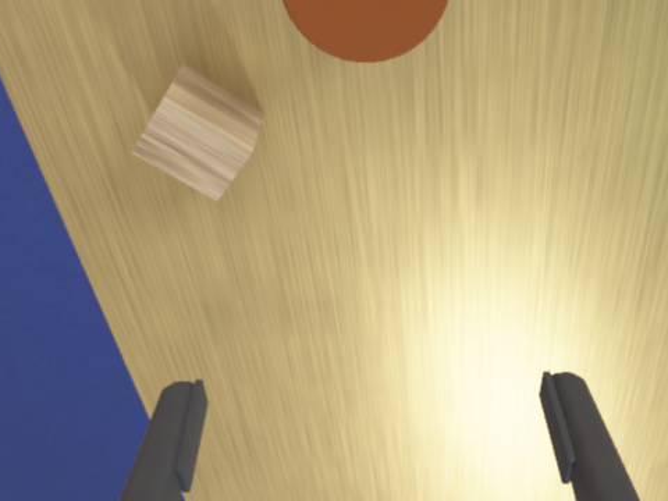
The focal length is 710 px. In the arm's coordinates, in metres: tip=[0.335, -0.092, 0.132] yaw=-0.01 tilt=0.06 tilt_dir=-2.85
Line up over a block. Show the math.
Block: pixel (199, 134)
Spot straight below the gripper: (389, 9)
Error right in the picture ≈ -0.078 m
Error up in the picture ≈ -0.039 m
Picture right, in the arm's axes = (cos(yaw), sin(yaw)) = (cos(-0.01), sin(-0.01)) = (1.000, -0.010)
Picture up, in the arm's axes = (-sin(yaw), cos(yaw)) = (0.010, 1.000)
Move = error right × picture right + error up × picture up = -0.078 × (1.000, -0.010) + (-0.039) × (0.010, 1.000) = (-0.078, -0.038) m
Goal = tip + move = (0.335, -0.092) + (-0.078, -0.038) = (0.257, -0.130) m
Length of the move = √((-0.078)² + (-0.038)²) = 0.087 m
Already lined up (within 0.02 m)? 0.087 ≥ 0.02, so no
